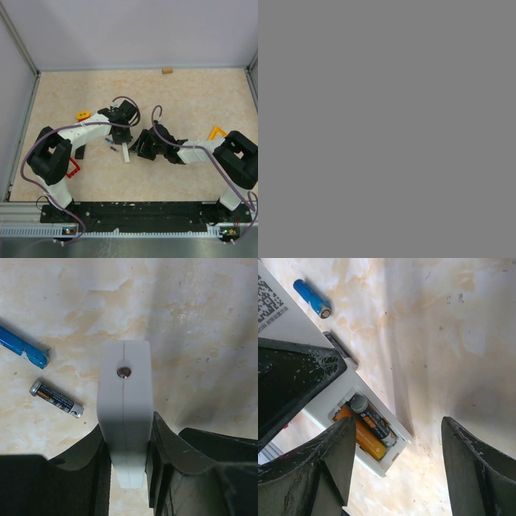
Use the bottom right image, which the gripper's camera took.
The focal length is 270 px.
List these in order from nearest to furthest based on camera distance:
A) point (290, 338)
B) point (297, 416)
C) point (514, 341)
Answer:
point (514, 341) → point (290, 338) → point (297, 416)

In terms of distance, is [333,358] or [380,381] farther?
[380,381]

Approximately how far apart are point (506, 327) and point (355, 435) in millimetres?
92

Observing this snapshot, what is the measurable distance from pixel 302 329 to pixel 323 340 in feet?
0.039

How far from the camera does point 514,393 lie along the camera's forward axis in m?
0.117

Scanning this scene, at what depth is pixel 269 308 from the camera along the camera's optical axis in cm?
12.3

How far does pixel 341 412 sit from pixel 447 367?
6.4 centimetres

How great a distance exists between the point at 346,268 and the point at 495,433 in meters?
0.139

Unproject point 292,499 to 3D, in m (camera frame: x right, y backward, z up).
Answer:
(-0.023, -0.066, -0.028)

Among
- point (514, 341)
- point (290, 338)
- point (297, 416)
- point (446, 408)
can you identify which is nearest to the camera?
point (514, 341)

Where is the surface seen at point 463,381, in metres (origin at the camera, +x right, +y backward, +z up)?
(0.040, -0.136, 0.003)

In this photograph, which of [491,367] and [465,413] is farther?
[465,413]

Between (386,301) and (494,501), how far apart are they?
0.127m

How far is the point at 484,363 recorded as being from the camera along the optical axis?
123mm

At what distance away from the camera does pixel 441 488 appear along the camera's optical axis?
18.1cm

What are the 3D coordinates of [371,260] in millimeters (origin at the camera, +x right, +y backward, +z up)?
(-9, -157, 75)

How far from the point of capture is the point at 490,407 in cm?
12.9

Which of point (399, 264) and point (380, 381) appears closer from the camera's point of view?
point (399, 264)

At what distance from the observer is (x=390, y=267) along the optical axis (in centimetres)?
14.7

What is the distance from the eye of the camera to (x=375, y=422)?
162mm

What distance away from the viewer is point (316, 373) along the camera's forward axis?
0.131m

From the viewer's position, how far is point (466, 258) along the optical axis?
112 mm

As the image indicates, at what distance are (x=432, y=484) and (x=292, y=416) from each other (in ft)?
0.377
